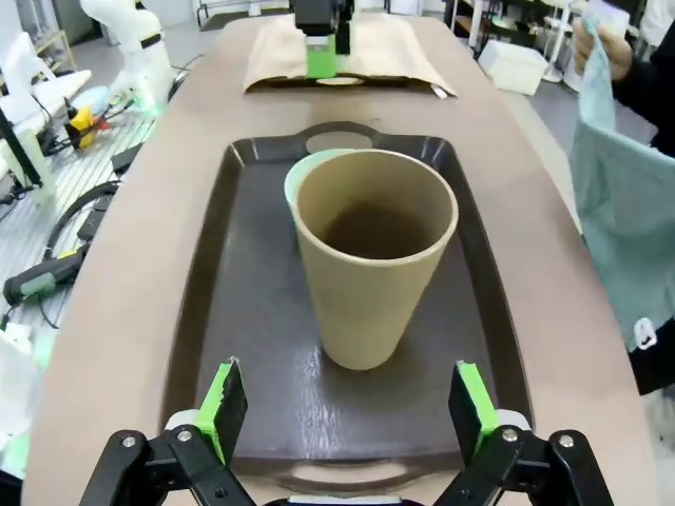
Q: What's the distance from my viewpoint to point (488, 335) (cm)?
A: 31.7 cm
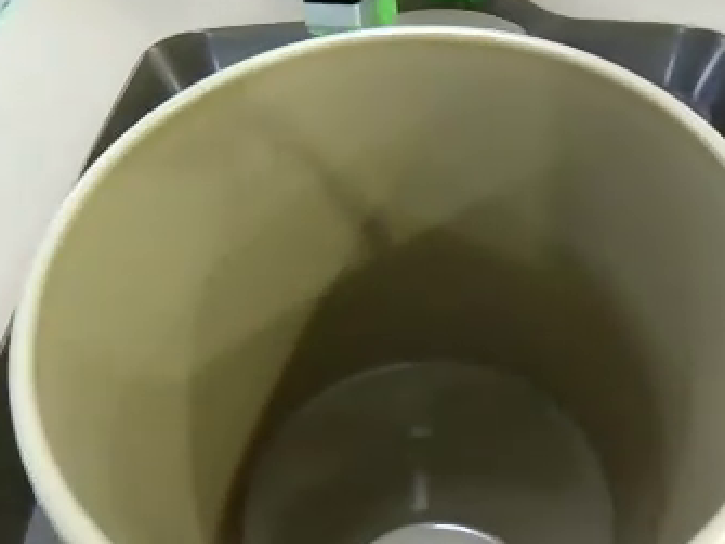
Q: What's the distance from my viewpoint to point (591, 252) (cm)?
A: 11.7 cm
